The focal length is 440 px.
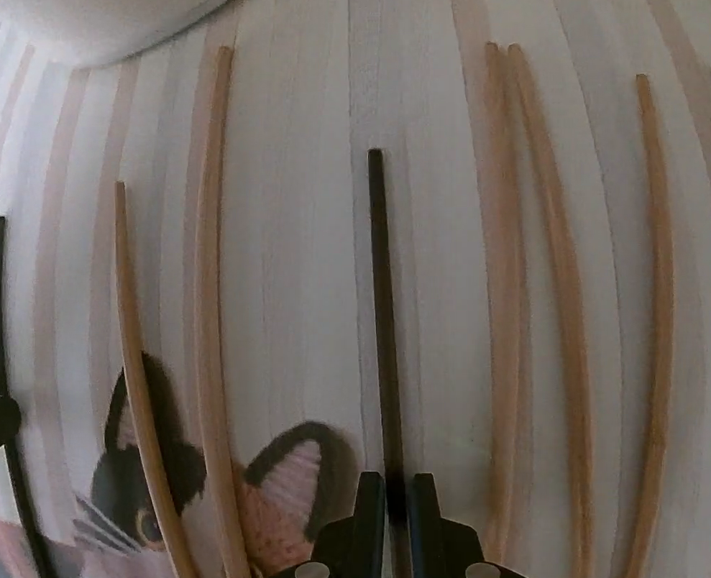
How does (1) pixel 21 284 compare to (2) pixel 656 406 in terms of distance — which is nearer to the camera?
(2) pixel 656 406

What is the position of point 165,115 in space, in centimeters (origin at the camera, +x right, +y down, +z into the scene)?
(-7.2, -6.9, 15.1)

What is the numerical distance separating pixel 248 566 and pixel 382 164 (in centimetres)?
13.4

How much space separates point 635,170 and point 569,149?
0.023 meters

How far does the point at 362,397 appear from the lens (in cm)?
12.5

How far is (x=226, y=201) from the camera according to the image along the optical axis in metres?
0.140

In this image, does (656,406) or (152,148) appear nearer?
(656,406)

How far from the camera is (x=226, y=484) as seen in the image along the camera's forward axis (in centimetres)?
12.7

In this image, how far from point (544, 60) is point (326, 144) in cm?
7.9

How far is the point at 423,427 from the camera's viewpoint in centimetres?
12.1

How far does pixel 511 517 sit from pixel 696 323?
0.278 feet

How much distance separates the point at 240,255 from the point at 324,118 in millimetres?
51

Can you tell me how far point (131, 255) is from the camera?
0.478ft

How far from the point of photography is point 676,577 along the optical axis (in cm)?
9.9

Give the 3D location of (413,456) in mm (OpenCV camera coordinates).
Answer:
(16, 47, 120)

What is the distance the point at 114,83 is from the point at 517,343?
0.620 ft

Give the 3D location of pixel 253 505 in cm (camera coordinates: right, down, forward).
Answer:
(-3.4, 6.7, 12.6)

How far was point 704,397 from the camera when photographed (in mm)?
106

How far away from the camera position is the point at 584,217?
0.120 m

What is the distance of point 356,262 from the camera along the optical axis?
130mm
